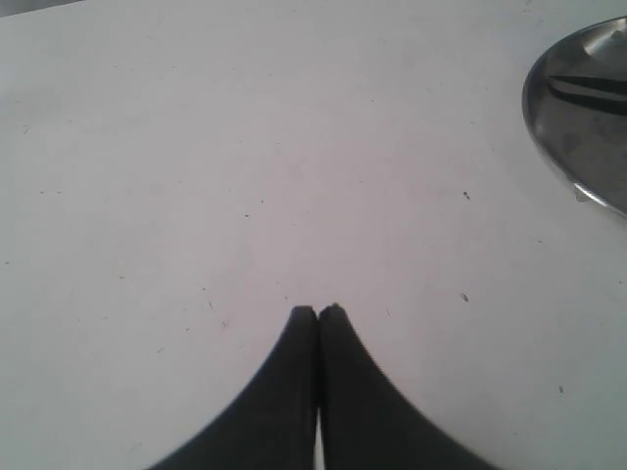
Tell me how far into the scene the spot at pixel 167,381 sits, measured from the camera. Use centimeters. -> 25.5 cm
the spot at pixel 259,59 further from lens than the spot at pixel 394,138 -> yes
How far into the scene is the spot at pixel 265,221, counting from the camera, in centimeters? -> 31.3 cm
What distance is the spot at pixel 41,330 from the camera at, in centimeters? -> 29.0 cm
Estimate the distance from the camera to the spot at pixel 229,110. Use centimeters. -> 41.1 cm
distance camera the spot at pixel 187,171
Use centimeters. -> 36.4 cm
